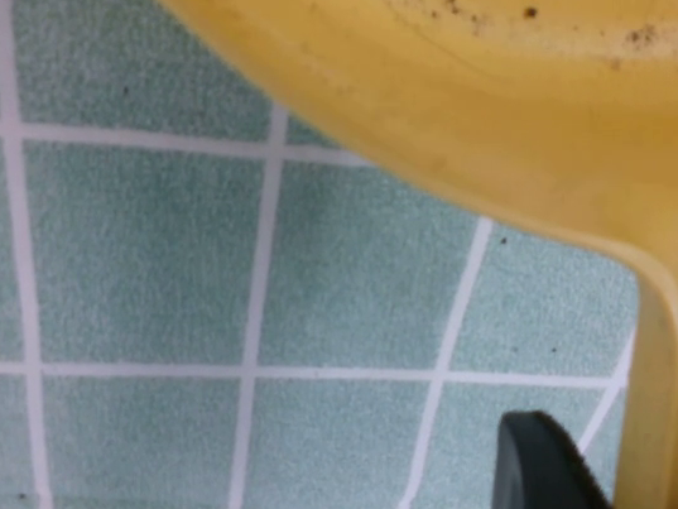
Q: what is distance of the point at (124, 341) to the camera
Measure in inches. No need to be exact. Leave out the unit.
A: 5
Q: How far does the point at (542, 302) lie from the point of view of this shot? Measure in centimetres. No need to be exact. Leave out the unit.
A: 15
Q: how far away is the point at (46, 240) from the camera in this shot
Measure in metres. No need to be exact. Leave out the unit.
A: 0.12
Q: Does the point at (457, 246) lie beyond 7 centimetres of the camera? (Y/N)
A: Y
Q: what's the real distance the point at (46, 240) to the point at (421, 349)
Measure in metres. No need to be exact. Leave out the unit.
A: 0.07
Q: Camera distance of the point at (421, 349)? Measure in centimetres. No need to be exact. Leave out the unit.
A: 15
